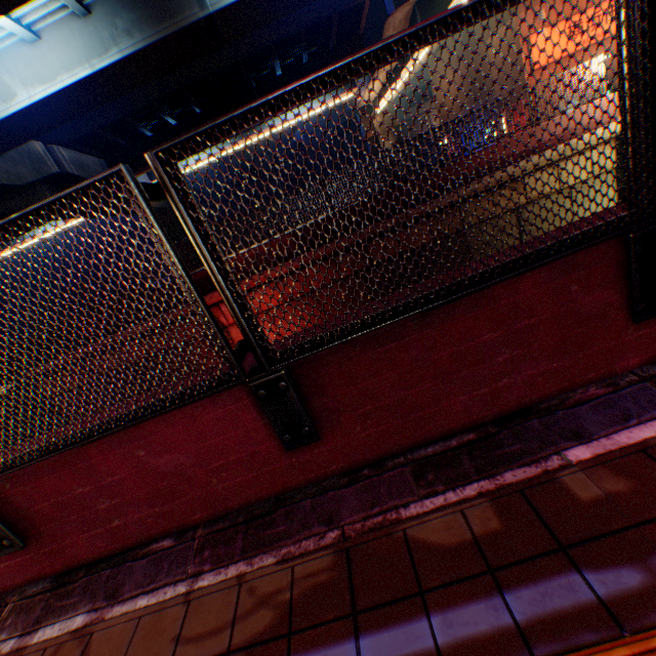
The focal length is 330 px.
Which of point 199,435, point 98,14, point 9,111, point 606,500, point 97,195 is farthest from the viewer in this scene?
point 9,111

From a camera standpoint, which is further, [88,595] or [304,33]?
[304,33]

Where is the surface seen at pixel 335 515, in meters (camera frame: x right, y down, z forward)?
(0.05, 1.21, 2.13)

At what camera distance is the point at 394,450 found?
2.34 meters

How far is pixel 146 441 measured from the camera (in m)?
2.20

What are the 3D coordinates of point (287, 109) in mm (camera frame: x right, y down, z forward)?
(-174, -941, 1411)

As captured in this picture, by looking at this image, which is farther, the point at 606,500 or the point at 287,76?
the point at 287,76

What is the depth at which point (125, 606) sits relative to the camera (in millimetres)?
2152

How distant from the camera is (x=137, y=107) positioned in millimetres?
17125

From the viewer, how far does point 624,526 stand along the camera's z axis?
1512 mm

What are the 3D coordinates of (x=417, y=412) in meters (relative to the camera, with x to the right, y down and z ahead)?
(0.61, 0.58, 2.23)

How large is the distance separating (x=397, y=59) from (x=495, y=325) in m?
1.49

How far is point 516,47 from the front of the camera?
17281 millimetres

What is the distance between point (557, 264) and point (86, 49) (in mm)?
14557

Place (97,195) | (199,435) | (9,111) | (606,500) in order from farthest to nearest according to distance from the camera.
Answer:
(9,111), (199,435), (606,500), (97,195)

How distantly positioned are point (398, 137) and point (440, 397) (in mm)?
33982

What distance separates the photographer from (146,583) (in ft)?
7.30

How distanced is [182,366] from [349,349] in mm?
13146

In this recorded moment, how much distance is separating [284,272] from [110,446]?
1042 centimetres

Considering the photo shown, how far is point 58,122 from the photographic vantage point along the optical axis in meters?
12.2

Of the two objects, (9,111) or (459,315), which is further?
(9,111)

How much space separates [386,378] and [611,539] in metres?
1.27

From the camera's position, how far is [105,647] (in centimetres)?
196
